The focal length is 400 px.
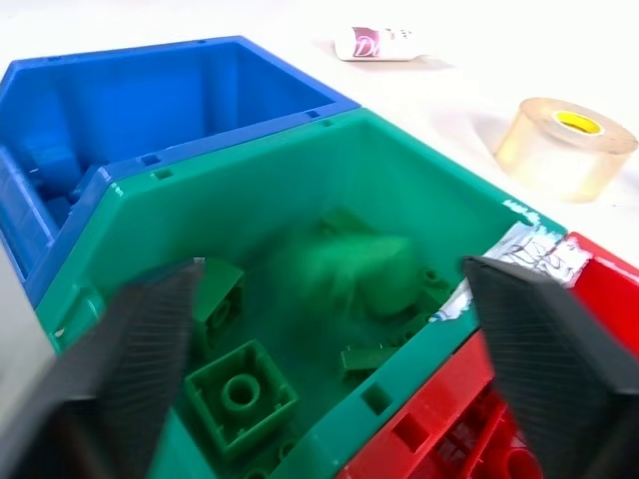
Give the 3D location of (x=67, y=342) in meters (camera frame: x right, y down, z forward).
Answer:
(-0.085, 0.036, 0.136)

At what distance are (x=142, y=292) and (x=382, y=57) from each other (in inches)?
21.10

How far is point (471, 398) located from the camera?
11.7 cm

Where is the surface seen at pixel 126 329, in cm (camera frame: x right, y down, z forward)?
(-3.0, 1.5, 6.4)

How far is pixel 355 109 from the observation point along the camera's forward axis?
223mm

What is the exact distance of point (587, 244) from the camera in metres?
0.18

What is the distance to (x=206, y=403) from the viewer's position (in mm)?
154

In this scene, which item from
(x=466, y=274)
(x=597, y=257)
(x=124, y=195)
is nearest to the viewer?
(x=466, y=274)

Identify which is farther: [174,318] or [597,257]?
[597,257]

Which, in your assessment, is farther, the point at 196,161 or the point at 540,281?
the point at 196,161

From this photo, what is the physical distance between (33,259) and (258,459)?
119mm

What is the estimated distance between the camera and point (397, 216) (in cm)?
22.9

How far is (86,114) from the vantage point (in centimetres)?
23.3

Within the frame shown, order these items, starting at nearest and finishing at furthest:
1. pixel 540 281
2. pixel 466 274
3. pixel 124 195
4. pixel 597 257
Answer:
pixel 540 281, pixel 466 274, pixel 124 195, pixel 597 257

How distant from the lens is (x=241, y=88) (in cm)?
29.0

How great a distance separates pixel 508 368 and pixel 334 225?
0.17 metres

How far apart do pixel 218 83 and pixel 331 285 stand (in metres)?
0.17

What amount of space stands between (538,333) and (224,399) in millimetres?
118

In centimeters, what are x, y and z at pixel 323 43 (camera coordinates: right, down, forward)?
(1.6, -29.1, 58.6)

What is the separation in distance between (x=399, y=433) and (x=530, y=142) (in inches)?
13.33

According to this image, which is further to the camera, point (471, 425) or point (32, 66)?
point (32, 66)

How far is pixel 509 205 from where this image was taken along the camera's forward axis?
18.4cm

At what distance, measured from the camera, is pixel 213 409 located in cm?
15.3
